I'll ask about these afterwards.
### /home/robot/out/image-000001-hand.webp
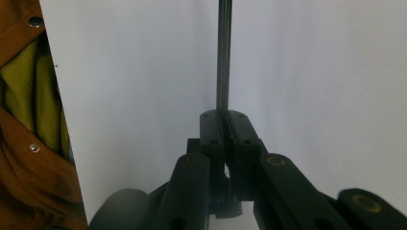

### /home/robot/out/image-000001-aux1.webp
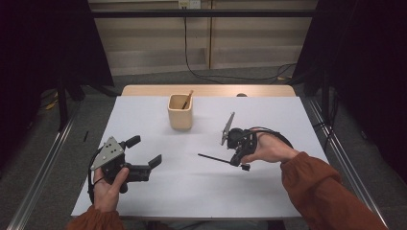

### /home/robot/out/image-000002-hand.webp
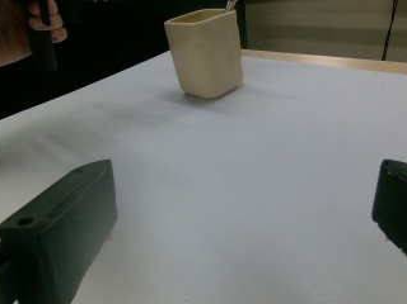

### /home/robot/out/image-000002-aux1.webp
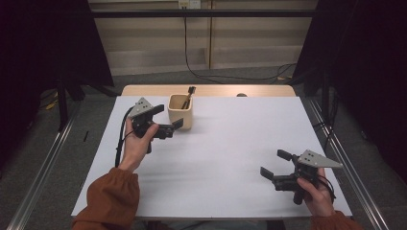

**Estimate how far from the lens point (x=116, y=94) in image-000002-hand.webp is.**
20.1 inches, roughly.

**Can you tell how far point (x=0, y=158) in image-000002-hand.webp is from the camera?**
Around 15.3 inches.

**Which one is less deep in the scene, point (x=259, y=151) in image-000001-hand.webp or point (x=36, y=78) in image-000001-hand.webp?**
Pretty sure it's point (x=259, y=151) in image-000001-hand.webp.

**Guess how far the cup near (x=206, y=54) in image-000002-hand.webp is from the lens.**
Maybe 14.4 inches.

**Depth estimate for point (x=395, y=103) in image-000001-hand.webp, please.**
6.1 inches.

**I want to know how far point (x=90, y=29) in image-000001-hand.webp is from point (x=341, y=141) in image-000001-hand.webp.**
My estimate is 8.8 inches.

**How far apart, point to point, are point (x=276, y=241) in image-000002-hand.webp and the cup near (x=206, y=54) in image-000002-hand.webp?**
10.3 inches or so.

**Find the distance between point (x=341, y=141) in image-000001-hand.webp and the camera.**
Roughly 6.3 inches from the viewpoint.

